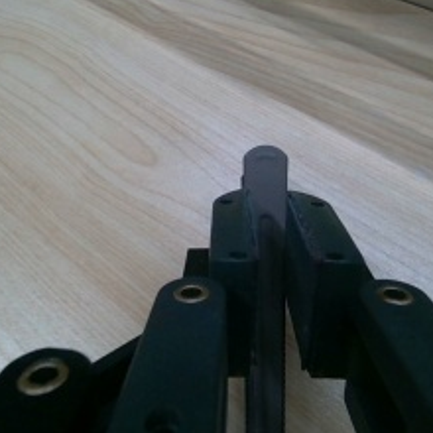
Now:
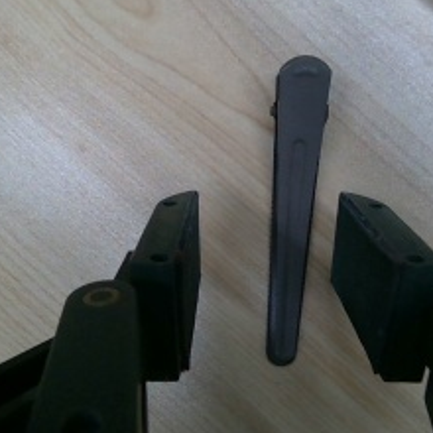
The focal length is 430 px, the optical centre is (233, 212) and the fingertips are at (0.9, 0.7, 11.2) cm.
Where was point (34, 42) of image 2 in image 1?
[57, 186]
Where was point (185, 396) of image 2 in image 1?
out of view
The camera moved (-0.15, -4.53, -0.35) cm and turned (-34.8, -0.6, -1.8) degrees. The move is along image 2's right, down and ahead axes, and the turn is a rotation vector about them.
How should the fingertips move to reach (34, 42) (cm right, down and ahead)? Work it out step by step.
Same point in image 1: (57, 186)
Lens distortion: small
With the camera's turn undone = (57, 186) rotated by (34.8, 0.6, 1.8) degrees = (21, -134)
Disparity in y = -134 - 42 = -176 px
Pixels from centre = -134 - 212 = -346 px
Depth = (focal length * move down - pixels from centre * move ahead) / disparity = (430 * (-4.53) - (-346) * (-0.35)) / (-176) = (-1947.9 - 121.1) / (-176) = -2069 / (-176) = 11.8 cm
Right of the camera = (x - centre x) * depth / focal length = (34 - 233) * 11.8 / 430 = -5.5 cm
Down from the camera = (y - centre y) * depth / focal length = (42 - 212) * 11.8 / 430 = -4.7 cm
From the fingertips = (right, down, depth) - fingertips = (-5.5, -4.7, 11.8) - (0.9, 0.7, 11.2) = (-6.4, -5.4, 0.6) cm
If I closed now, would that point be between the fingertips? no
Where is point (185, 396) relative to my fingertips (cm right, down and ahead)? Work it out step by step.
Same point in image 1: out of view, so can't triangulate
Estimated depth ≈ 11.9 cm
Right of the camera = (x - centre x) * depth / focal length = (185 - 233) * 11.9 / 430 = -1.3 cm
Down from the camera = (y - centre y) * depth / focal length = (396 - 212) * 11.9 / 430 = 5.1 cm
From the fingertips = (right, down, depth) - fingertips = (-1.3, 5.1, 11.9) - (0.9, 0.7, 11.2) = (-2.2, 4.4, 0.7) cm
If I closed now, would that point be between the fingertips? no
